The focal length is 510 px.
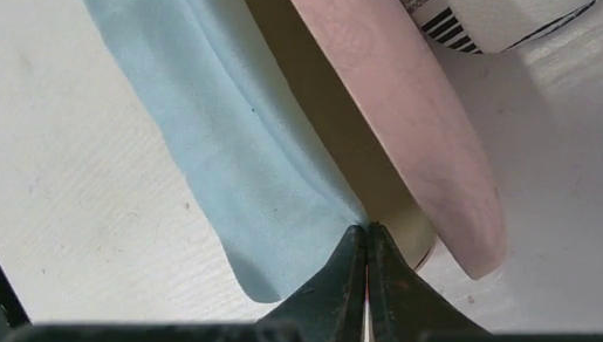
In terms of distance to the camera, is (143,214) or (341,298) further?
(143,214)

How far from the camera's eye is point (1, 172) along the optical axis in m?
0.311

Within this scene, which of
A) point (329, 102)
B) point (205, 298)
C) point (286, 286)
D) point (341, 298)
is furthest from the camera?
point (205, 298)

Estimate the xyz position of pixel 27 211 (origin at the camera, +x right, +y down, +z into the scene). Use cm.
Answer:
(-15.5, 2.3, 30.7)

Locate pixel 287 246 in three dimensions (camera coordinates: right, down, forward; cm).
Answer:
(-0.5, 2.4, 16.6)

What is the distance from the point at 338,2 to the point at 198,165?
0.340 ft

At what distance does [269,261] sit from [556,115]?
0.103 meters

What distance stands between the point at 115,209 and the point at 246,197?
0.386 feet

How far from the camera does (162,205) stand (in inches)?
9.60

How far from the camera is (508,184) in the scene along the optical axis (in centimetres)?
15.3

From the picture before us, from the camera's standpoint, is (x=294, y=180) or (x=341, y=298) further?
(x=294, y=180)

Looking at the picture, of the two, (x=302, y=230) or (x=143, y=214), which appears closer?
(x=302, y=230)

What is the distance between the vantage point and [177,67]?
180 mm

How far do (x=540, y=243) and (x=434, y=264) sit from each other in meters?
0.037

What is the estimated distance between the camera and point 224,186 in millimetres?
178

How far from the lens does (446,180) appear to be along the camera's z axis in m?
0.096

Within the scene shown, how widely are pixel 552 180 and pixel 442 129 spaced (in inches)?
2.79

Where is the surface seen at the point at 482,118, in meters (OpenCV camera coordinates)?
(0.056, -0.017, 0.153)

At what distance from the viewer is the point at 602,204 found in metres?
0.139

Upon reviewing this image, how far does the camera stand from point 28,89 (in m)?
0.278

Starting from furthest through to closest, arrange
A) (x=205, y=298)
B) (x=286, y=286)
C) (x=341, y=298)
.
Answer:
1. (x=205, y=298)
2. (x=286, y=286)
3. (x=341, y=298)

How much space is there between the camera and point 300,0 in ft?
0.317

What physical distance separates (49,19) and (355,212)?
194mm
